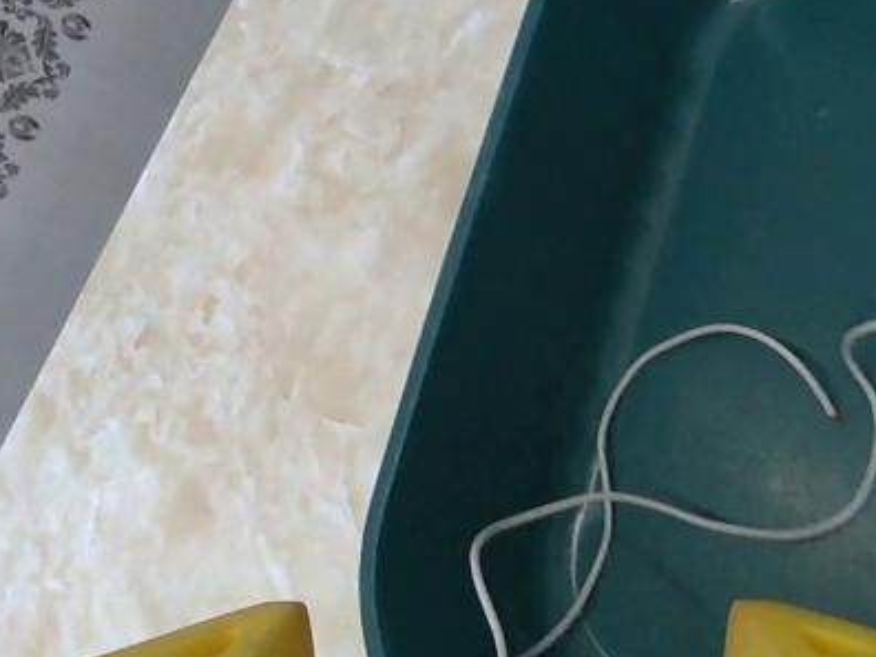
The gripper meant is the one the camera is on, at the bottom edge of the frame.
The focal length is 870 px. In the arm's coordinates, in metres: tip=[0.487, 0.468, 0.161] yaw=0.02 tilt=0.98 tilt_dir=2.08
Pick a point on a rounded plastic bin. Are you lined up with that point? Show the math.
Rounded plastic bin: at (536, 220)
Spot straight below the gripper: (860, 648)
Offset right in the image ≈ -0.057 m
Offset up in the image ≈ 0.107 m
Image right, in the arm's axes = (cos(yaw), sin(yaw)) = (cos(0.02), sin(0.02)) = (1.000, 0.020)
Image up, in the arm's axes = (-sin(yaw), cos(yaw)) = (-0.020, 1.000)
Move = offset right * image right + offset up * image up = -0.057 * (1.000, 0.020) + 0.107 * (-0.020, 1.000) = (-0.059, 0.106) m
Target = tip + move = (0.487, 0.468) + (-0.059, 0.106) = (0.428, 0.574) m
Length of the move = sqrt((-0.059)^2 + 0.106^2) = 0.121 m
Lined up (within 0.02 m)? 0.121 >= 0.02, so no
